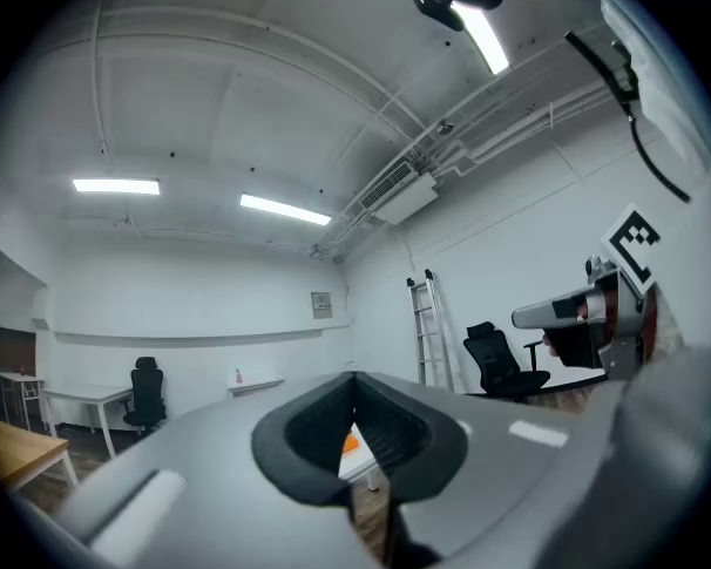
Seen from the camera, of the point at <237, 292> and the point at <453, 295> the further one is the point at <237, 292>.
Subtracting the depth of the point at <300, 170> from that of the point at <363, 309> gives 1.33 meters.
Along the camera's viewing axis, the point at <311, 249> is 2.93 meters out.
